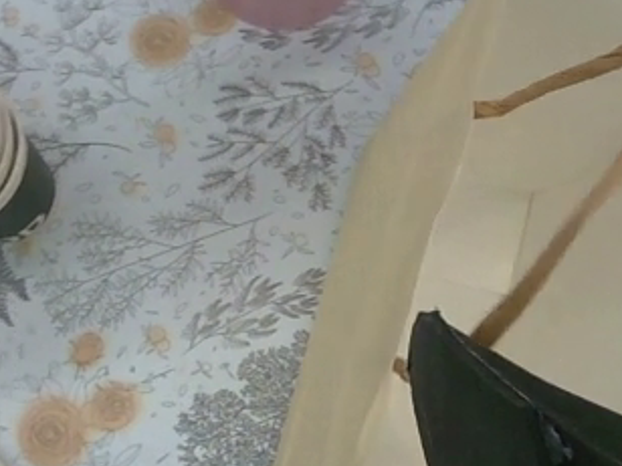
1. depth from camera for the point at (211, 142)
No need to be exact.
It's 51 cm away.
2. What distance is the point at (190, 87) from the camera at? No need to be exact.
Estimated at 52 cm.
3. Let me know the depth of the point at (297, 380). No need to be exact.
It's about 48 cm away.
4. Depth estimate for the point at (356, 67), please. No need to be exact.
Estimated at 52 cm.
5. In this picture, how far from the camera is the point at (307, 237)? No need to be exact.
Approximately 50 cm.
